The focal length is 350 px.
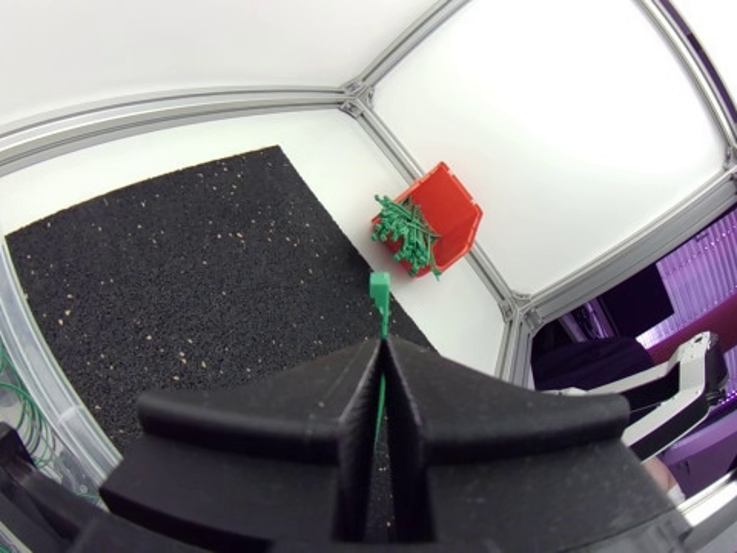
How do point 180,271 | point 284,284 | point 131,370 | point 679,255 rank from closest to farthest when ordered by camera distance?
point 131,370 → point 180,271 → point 284,284 → point 679,255

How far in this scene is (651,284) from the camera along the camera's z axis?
151.7 centimetres

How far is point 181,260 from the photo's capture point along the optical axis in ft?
1.07

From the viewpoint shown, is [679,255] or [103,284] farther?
[679,255]

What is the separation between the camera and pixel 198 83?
0.41 metres

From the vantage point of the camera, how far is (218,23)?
332mm

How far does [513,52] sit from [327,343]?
708 millimetres

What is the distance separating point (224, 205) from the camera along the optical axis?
1.309ft

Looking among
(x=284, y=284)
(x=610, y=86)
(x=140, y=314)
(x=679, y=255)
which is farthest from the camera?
(x=679, y=255)

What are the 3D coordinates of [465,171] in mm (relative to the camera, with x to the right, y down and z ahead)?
(234, -251, 785)

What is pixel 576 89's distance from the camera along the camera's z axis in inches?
22.99

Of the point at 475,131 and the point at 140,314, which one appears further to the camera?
the point at 475,131

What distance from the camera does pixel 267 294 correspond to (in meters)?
0.39

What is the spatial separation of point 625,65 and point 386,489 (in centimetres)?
90.2

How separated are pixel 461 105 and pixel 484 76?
91 millimetres

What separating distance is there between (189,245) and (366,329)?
0.829 feet

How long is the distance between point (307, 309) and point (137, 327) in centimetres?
20.5

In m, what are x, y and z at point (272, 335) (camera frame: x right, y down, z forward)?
(-0.104, 0.065, 0.365)

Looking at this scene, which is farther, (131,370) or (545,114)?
(545,114)

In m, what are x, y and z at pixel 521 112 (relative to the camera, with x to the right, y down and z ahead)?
(0.343, -0.363, 0.665)

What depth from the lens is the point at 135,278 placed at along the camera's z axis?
280 mm

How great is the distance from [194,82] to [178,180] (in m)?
0.17

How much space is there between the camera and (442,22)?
0.63m
